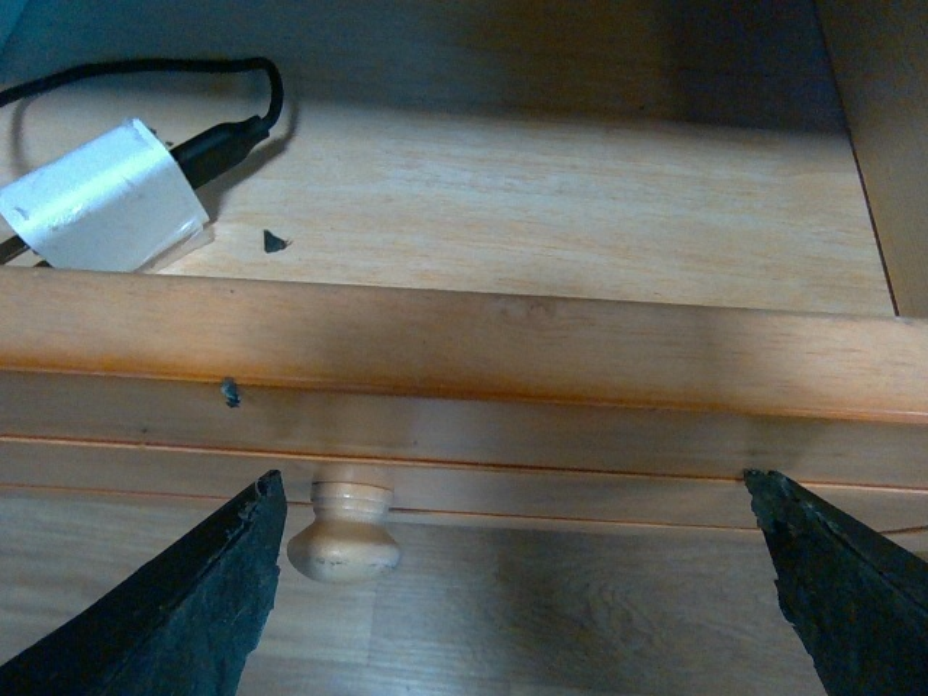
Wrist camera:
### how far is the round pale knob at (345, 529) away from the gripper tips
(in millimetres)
35 millimeters

